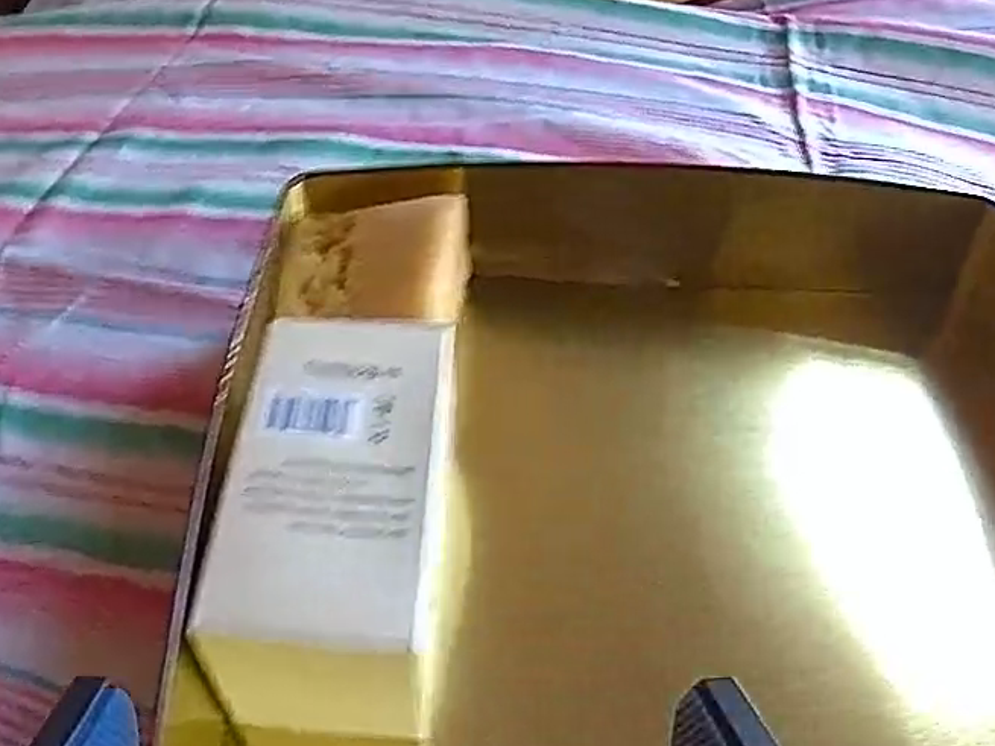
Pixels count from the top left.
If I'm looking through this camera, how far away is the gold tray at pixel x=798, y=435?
That's 29.5 cm.
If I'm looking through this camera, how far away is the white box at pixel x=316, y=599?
That's 19.7 cm.
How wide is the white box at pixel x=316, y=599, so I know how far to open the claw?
I'd say 5.2 cm.
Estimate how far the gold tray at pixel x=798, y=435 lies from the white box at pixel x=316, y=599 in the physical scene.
It comes to 18.4 cm.
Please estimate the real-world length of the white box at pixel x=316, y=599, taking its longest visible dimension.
It's about 10.7 cm long.
